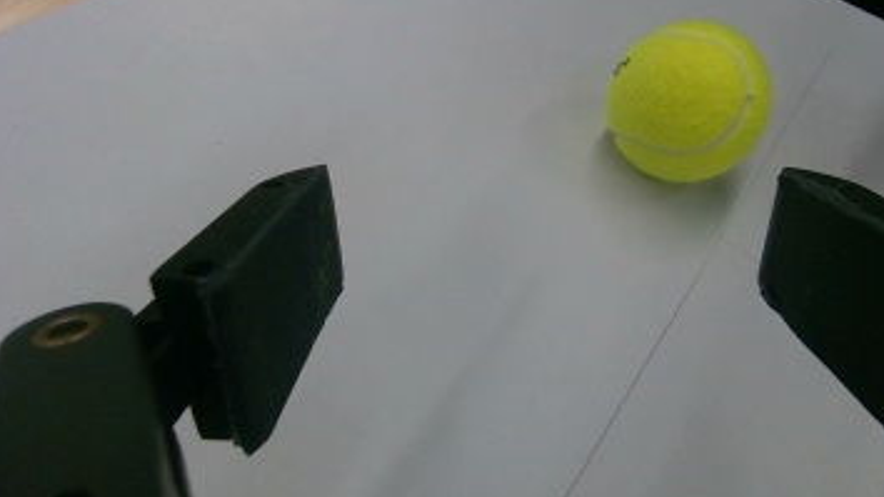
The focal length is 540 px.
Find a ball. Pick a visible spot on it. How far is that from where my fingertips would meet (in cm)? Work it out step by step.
Where the fingertips would meet: at (540, 221), depth ~ 10.8 cm
Ball: at (690, 101), depth ~ 20.2 cm
Forward = object depth - fingertip depth = 20.2 - 10.8 = 9.4 cm
Right of the fingertips ~ 6.0 cm
Down from the fingertips ~ -4.9 cm
Distance = sqrt(forward**2 + right**2 + down**2) = sqrt(9.4**2 + 6.0**2 + (-4.9)**2) = 12.2 cm
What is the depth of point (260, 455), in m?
0.16
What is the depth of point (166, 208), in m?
0.20
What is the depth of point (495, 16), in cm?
29.5
